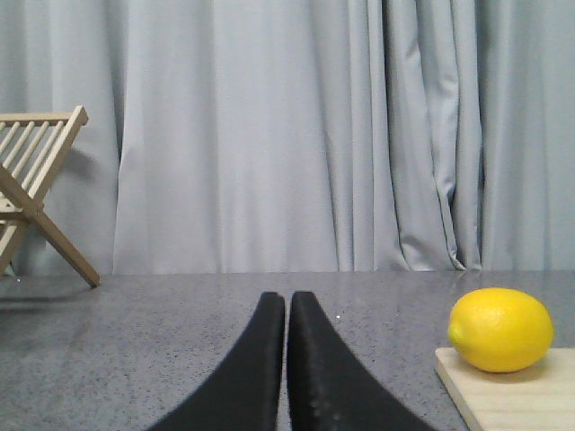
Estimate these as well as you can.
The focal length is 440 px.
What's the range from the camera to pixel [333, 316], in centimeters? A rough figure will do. Roughly 54 centimeters.
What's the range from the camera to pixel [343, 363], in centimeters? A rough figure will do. Roughly 8 centimeters.
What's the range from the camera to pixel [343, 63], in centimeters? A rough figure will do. Roughly 72 centimeters.
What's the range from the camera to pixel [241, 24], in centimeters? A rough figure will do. Roughly 73 centimeters.
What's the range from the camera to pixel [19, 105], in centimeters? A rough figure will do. Roughly 74 centimeters.
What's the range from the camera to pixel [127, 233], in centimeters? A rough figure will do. Roughly 74 centimeters.
